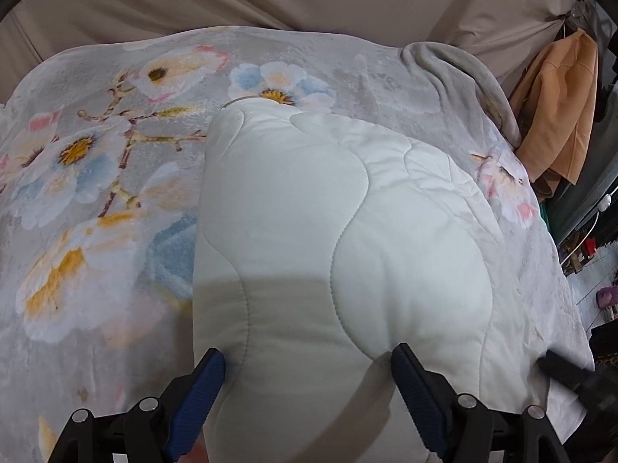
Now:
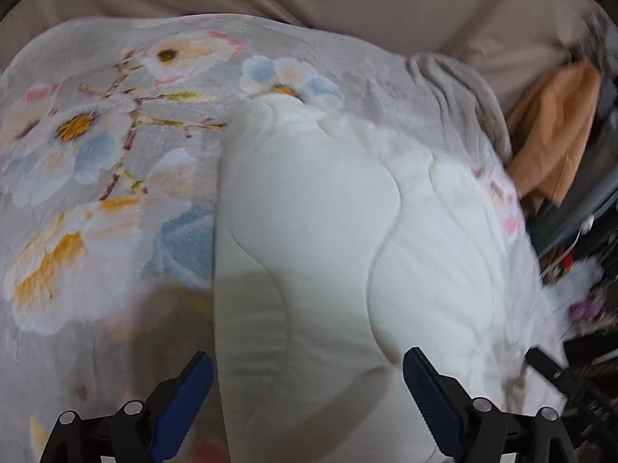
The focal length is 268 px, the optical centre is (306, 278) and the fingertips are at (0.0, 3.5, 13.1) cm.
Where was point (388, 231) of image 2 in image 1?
[354, 215]
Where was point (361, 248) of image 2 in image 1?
[324, 233]
